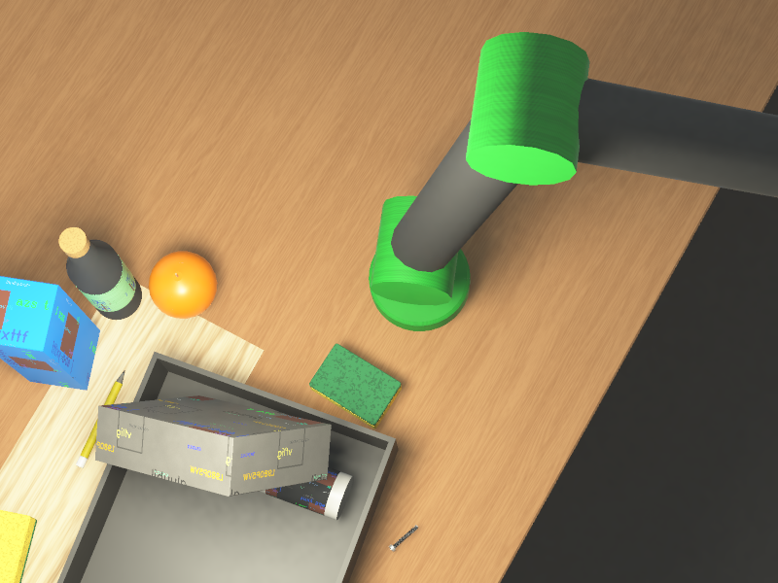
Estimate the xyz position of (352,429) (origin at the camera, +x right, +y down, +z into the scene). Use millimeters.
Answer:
(-42, 159, 1787)

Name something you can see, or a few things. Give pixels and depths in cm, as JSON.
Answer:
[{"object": "box", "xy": [46, 334], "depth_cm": 168.7}, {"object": "bottle", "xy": [100, 275], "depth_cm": 175.6}]

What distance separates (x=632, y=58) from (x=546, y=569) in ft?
3.473

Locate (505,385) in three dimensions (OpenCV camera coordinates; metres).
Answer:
(0.139, 0.112, 1.862)

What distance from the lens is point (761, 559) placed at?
267.5 centimetres

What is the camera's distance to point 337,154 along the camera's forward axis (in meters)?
1.950

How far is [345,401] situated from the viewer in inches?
72.27

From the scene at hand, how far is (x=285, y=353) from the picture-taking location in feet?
6.182

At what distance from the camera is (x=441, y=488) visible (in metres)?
1.832

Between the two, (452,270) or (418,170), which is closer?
(452,270)

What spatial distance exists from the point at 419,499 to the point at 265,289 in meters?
0.320

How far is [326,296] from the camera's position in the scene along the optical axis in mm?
1901

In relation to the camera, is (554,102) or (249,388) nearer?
(554,102)

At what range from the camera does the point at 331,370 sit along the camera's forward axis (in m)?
1.846

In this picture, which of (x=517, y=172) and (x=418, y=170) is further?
(x=418, y=170)

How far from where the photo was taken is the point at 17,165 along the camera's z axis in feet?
6.446

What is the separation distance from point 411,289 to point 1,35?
2.230 ft

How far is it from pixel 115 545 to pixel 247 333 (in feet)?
0.970
